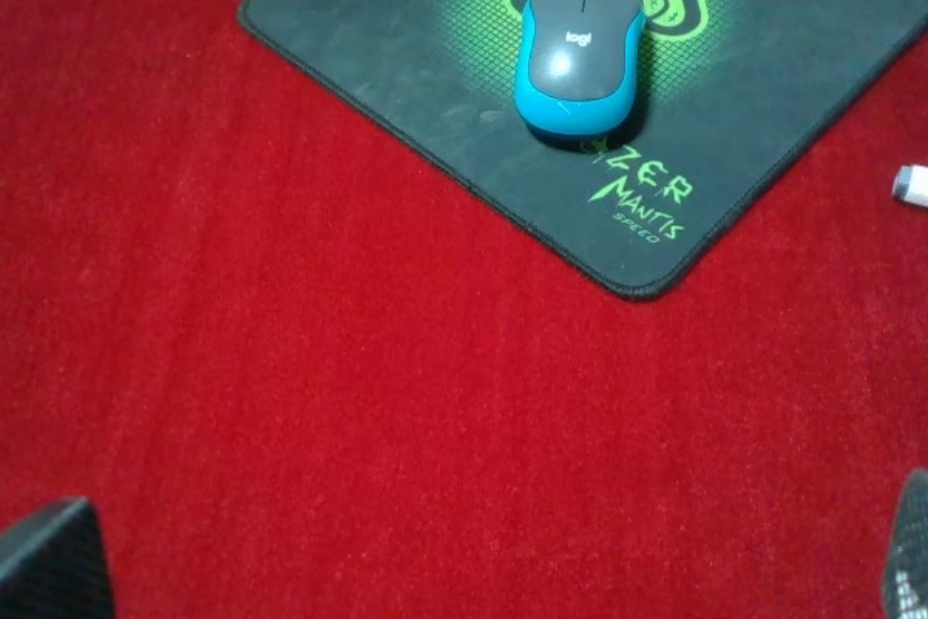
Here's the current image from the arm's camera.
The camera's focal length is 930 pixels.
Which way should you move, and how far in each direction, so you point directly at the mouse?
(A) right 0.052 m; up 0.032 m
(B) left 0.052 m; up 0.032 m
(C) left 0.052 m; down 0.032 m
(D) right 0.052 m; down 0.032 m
A
